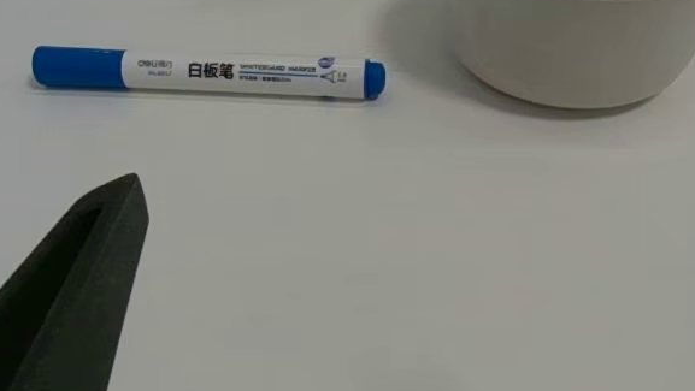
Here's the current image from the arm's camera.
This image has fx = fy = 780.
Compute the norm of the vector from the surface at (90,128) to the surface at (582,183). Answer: ~19.0 cm
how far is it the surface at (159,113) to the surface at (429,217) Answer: Looks like 12.3 cm.
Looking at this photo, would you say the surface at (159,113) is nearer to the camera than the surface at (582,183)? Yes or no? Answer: No
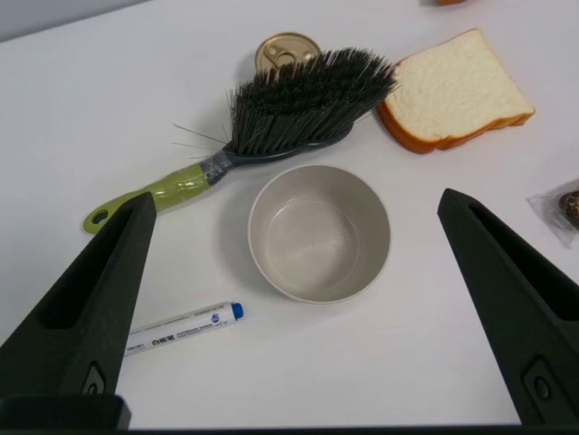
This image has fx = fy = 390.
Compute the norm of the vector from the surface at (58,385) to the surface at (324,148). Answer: ~35.0 cm
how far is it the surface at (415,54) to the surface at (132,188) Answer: Looks like 31.2 cm.
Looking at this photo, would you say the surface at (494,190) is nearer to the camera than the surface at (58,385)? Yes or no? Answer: No
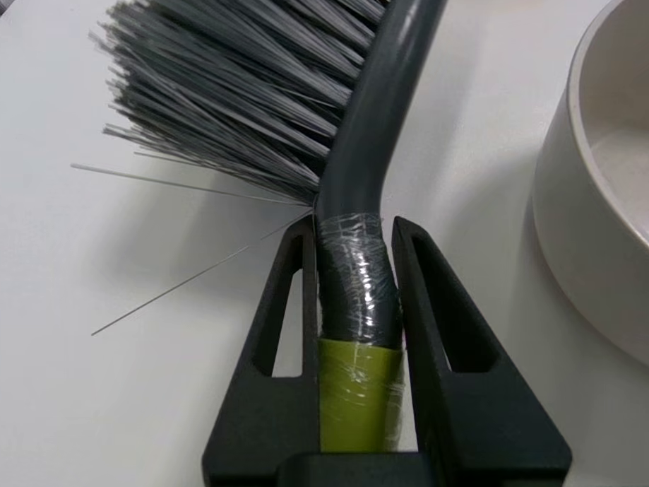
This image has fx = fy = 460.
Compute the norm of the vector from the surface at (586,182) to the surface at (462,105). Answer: ~9.4 cm
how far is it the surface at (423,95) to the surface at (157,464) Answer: Looks like 16.7 cm.
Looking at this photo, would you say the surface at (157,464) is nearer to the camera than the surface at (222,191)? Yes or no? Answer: Yes
